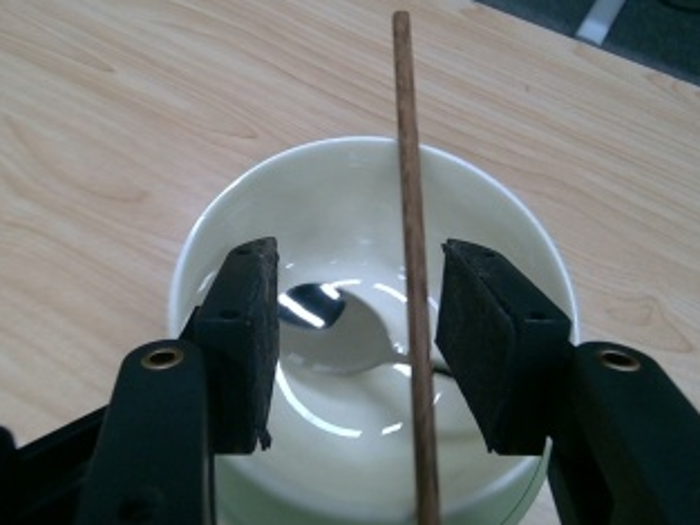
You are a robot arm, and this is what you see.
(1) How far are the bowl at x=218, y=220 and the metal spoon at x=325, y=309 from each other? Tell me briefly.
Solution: 5.9 centimetres or so.
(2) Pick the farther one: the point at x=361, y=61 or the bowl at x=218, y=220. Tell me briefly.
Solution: The point at x=361, y=61, by depth.
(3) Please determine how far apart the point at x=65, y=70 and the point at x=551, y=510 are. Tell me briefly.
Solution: Roughly 32.8 centimetres in a straight line.
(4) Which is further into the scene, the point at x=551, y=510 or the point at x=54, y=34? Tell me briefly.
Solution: Farther: the point at x=54, y=34
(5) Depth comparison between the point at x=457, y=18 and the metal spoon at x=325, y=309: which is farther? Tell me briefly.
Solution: the point at x=457, y=18
